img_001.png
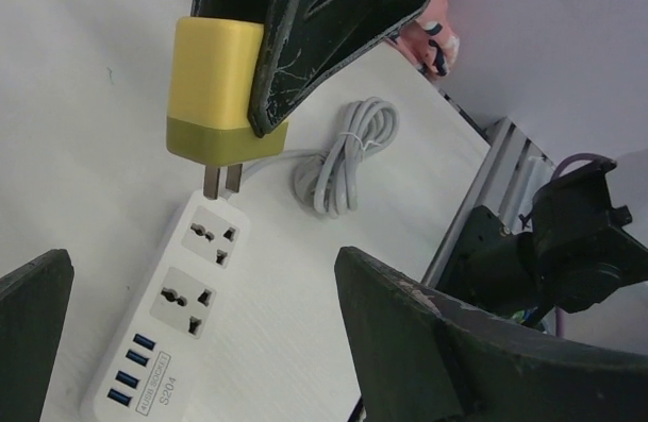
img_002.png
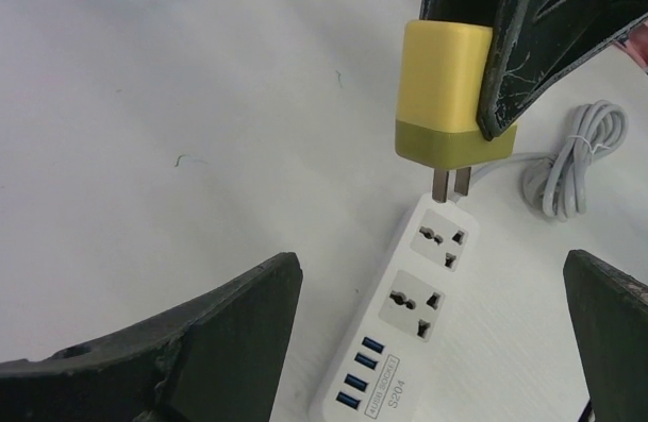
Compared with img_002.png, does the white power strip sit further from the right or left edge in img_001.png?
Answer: right
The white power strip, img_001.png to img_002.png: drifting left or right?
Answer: right
